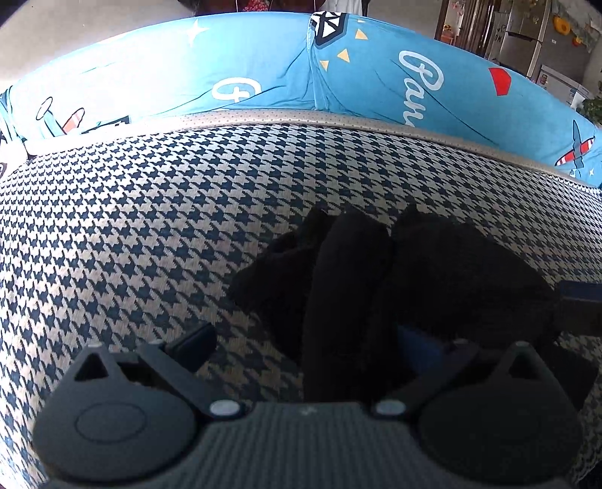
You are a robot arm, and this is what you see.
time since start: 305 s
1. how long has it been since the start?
305 seconds
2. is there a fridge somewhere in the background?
yes, there's a silvery fridge at the top right.
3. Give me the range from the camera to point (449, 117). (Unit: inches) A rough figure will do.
15
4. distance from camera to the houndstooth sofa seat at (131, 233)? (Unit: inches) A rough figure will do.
9
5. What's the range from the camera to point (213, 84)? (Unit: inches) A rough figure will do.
14
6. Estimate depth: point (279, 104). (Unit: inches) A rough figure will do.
15
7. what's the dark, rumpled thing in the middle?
a piece of black cloth
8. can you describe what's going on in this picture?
a dark gripper is reaching over a patterned seat with a crumpled piece of black fabric lying on it. behind that is a bright blue cover with white lettering and little cartoon planes, and part of a room shows at the top.
